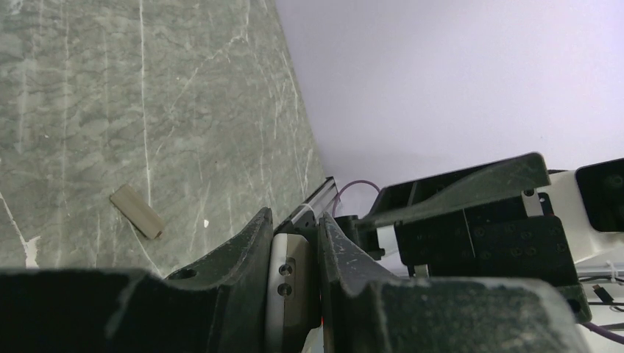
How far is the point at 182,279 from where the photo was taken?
0.235 feet

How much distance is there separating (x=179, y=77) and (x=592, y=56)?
70.8cm

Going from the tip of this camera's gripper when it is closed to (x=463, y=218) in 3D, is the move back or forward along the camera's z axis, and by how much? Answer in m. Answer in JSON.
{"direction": "forward", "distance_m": 0.064}

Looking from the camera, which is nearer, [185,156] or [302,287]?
[302,287]

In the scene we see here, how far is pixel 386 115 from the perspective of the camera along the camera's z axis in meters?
0.722

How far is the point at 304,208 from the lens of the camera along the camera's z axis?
636 mm

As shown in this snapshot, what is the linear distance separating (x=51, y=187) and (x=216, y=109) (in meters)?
0.240

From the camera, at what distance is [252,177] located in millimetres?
500

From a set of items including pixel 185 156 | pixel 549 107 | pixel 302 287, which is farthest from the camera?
pixel 549 107

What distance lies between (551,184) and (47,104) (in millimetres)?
376

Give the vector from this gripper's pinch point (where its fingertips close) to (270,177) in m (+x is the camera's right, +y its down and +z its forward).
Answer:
(-0.064, -0.019, 0.401)

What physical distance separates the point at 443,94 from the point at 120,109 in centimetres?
60.2

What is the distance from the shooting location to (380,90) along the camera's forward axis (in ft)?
2.334

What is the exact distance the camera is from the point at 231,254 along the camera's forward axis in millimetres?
92

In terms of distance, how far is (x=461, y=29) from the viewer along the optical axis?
628 mm

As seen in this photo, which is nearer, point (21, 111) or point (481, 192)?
point (481, 192)

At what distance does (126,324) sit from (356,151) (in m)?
0.749

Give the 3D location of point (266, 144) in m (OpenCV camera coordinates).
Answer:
(-0.079, -0.060, 0.557)

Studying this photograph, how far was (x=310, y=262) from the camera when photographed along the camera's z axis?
11.6 cm

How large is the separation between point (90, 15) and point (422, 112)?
60.2 centimetres

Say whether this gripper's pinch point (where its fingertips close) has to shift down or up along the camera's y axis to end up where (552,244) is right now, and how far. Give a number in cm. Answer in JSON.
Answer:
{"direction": "down", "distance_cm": 2.2}

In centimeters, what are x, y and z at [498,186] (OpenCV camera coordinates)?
(11.1, 0.5, 18.7)

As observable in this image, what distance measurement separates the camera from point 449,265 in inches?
8.50

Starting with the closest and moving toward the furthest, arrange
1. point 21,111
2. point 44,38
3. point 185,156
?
point 21,111, point 44,38, point 185,156

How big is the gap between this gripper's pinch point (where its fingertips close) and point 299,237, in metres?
0.031

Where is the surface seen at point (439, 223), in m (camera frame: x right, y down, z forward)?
(0.089, 0.032, 0.220)

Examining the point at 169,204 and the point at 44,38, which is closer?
the point at 44,38
